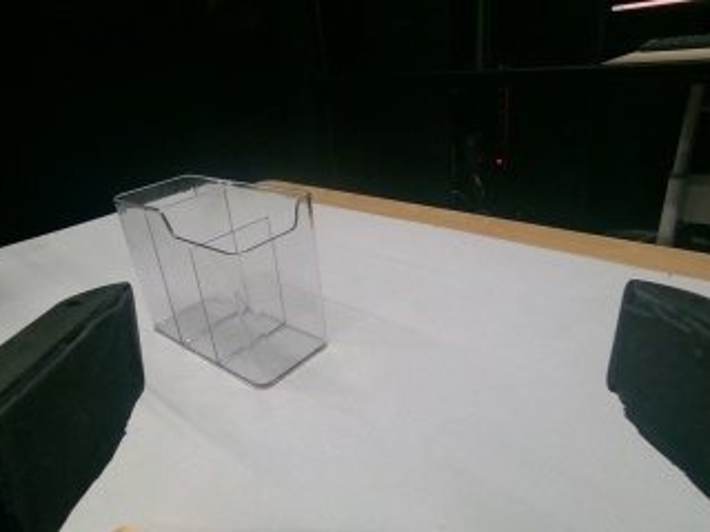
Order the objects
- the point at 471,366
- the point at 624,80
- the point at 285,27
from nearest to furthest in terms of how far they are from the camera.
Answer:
1. the point at 471,366
2. the point at 624,80
3. the point at 285,27

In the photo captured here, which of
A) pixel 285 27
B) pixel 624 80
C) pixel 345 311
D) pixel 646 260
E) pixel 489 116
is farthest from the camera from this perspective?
pixel 489 116

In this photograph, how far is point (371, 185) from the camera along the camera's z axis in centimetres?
178.8

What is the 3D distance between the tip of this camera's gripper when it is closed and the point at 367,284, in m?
0.273

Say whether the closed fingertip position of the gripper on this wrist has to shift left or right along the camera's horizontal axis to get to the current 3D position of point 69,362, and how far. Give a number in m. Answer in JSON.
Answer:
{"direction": "left", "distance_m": 0.044}

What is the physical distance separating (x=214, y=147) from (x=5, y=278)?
982mm

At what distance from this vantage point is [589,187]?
64.97 inches

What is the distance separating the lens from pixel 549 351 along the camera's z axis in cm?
29.3

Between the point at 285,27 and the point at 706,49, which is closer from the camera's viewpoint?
the point at 706,49

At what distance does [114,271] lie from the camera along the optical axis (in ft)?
1.495

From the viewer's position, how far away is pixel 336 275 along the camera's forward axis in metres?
0.407

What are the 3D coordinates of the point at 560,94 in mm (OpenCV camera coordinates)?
(702, -591, 1689)

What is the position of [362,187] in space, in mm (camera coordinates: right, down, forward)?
(25, -287, 1769)

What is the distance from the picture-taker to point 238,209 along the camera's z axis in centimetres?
31.9

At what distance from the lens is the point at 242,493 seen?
0.696 feet

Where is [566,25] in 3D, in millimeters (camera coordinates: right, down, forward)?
(662, -756, 1540)

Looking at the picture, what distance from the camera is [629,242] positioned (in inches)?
17.82

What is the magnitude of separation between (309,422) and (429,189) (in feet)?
5.165

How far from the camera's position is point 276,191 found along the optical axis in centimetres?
29.4

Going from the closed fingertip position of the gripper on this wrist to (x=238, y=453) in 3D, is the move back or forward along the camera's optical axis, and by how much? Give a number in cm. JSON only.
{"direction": "forward", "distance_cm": 12.1}

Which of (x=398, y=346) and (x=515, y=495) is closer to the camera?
(x=515, y=495)

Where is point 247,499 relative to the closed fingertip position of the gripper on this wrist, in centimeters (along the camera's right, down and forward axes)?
(-5.0, 9.6, 9.6)

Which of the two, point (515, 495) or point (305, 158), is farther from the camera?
point (305, 158)

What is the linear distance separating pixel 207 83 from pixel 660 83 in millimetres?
1076

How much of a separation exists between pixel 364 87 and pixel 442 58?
0.315m

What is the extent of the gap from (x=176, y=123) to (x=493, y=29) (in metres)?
1.310
